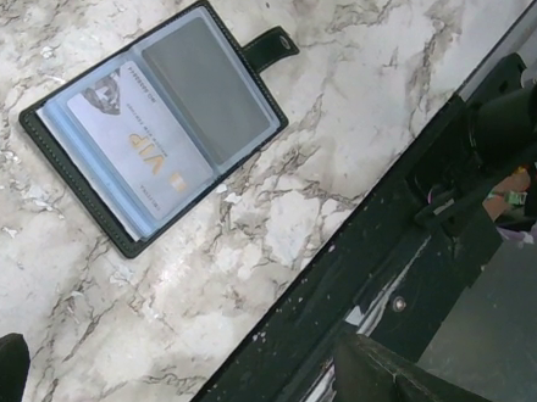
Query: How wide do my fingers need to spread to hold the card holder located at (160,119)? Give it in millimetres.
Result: 100 mm
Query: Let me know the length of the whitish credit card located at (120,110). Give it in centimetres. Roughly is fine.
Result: 9 cm
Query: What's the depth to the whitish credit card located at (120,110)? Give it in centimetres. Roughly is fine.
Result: 31 cm
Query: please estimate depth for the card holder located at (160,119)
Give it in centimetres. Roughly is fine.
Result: 32 cm
